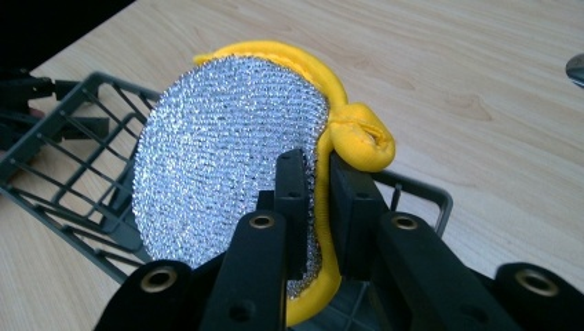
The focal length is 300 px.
Of point (328, 237) and point (473, 255), which sits deeper in the scene?
Answer: point (473, 255)
Is point (456, 124) further back in the scene than point (394, 75)? (yes/no)
Answer: no
From the camera's point of view, how much farther is point (200, 28) than point (317, 193)? Answer in mm.
Answer: roughly 291 mm
